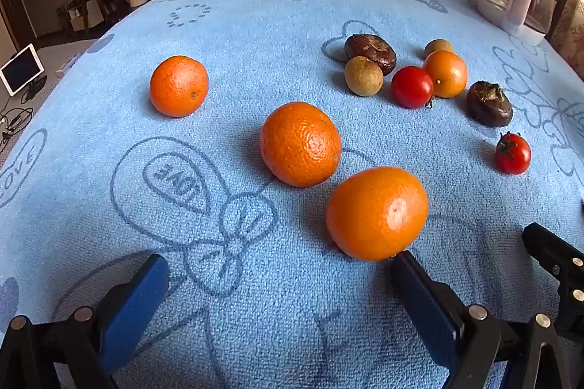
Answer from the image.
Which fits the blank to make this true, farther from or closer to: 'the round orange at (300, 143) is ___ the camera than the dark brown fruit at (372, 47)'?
closer to
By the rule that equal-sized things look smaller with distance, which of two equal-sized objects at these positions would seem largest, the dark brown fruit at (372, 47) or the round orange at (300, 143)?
the round orange
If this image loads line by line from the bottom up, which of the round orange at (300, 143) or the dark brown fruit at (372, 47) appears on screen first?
the round orange
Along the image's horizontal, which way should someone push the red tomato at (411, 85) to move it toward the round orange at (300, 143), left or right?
left
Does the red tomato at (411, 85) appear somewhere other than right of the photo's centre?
no
